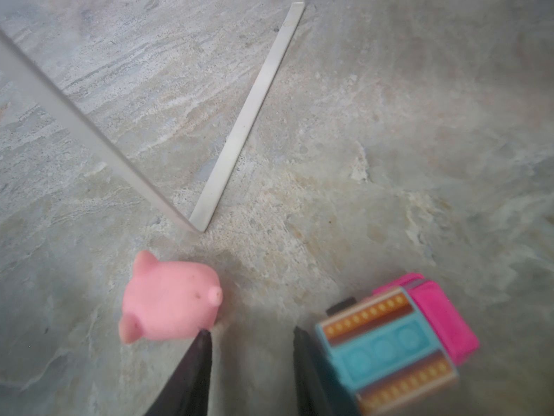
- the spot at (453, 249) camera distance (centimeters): 11.3
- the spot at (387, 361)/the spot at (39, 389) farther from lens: spot at (39, 389)
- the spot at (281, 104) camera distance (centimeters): 16.1
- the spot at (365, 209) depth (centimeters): 12.5
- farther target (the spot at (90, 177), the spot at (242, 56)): spot at (242, 56)
